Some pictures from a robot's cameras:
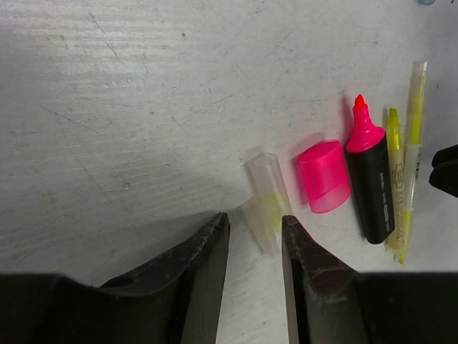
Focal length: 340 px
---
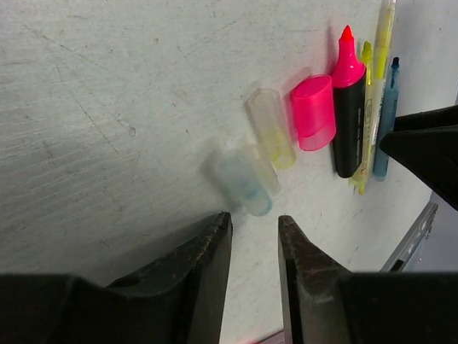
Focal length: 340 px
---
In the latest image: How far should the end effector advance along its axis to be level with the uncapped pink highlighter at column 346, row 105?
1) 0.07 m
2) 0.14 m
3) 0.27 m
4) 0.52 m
1
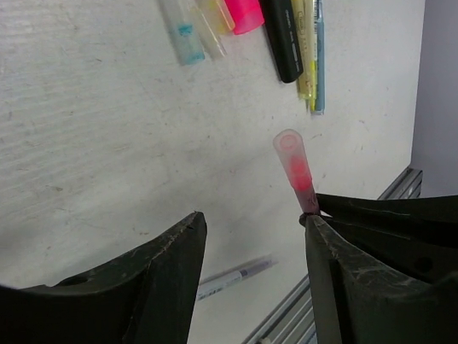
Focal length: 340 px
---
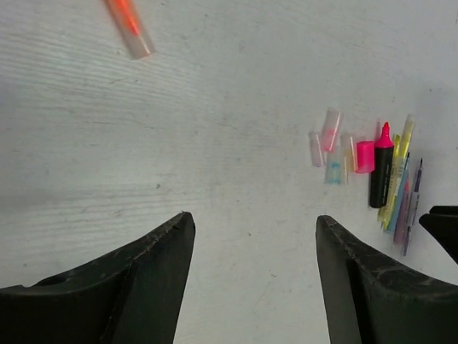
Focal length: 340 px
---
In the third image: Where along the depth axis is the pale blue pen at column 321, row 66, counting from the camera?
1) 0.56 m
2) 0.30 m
2
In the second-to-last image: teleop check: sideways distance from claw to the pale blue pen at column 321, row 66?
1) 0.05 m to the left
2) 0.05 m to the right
2
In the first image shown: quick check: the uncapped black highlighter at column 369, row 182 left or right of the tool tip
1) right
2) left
1
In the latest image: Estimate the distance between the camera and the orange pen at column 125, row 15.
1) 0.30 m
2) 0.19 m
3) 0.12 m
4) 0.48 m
2
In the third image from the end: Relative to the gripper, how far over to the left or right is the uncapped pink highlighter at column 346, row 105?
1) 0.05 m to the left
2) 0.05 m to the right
2
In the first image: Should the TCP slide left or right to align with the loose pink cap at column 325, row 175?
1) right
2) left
1
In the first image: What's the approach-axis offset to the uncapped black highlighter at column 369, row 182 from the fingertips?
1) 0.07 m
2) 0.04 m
2
